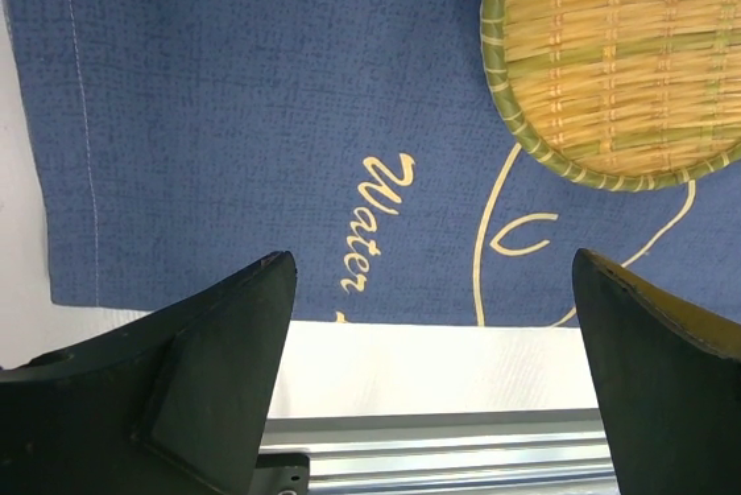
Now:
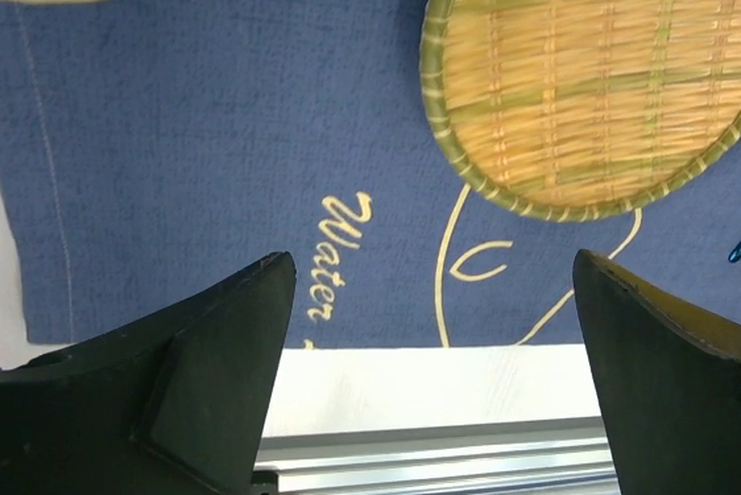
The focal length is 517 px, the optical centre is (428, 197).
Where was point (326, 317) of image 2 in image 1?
[359, 288]
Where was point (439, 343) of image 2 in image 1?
[475, 322]
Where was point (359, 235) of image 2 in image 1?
[399, 200]
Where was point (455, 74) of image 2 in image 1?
[515, 23]
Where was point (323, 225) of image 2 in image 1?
[363, 187]
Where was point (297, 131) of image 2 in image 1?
[343, 82]
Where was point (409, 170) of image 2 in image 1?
[456, 131]
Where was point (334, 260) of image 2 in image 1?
[371, 227]
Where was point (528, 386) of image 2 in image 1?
[560, 371]
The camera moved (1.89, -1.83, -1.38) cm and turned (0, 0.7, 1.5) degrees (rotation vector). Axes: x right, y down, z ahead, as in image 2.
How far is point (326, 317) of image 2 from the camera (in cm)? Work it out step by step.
Same point in image 1: (359, 288)
Lens distortion: small
With the camera's turn undone = (359, 288) rotated by (0, -0.7, -1.5) degrees = (355, 290)
Shift in x = 355 − 326 = 29 px
Pixels from centre = 355 − 428 = -73 px
Depth = (focal length × move right − pixels from centre × move ahead) ÷ shift = (517 × 1.89 − (-73) × (-1.38)) ÷ 29 = (977.13 − 100.74) ÷ 29 = 876.39 ÷ 29 = 30.2 cm
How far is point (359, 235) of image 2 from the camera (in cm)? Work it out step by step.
Same point in image 1: (399, 200)
Lens distortion: small
With the camera's turn undone = (399, 200) rotated by (0, -0.7, -1.5) degrees = (393, 201)
Shift in x = 393 − 359 = 34 px
Pixels from centre = 393 − 428 = -35 px
Depth = (focal length × move right − pixels from centre × move ahead) ÷ shift = (517 × 1.89 − (-35) × (-1.38)) ÷ 34 = (977.13 − 48.3) ÷ 34 = 928.83 ÷ 34 = 27.3 cm
